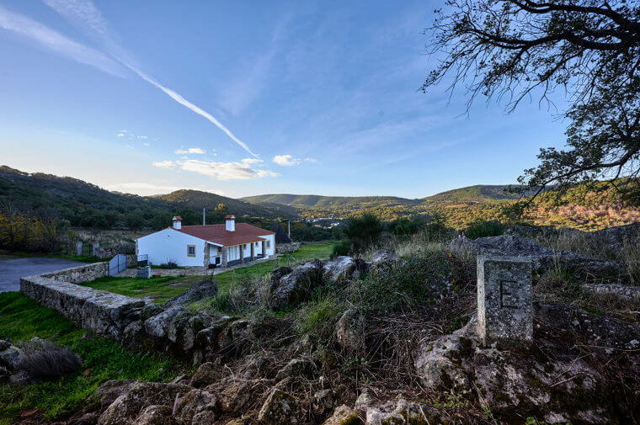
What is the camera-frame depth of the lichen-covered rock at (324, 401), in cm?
211.5
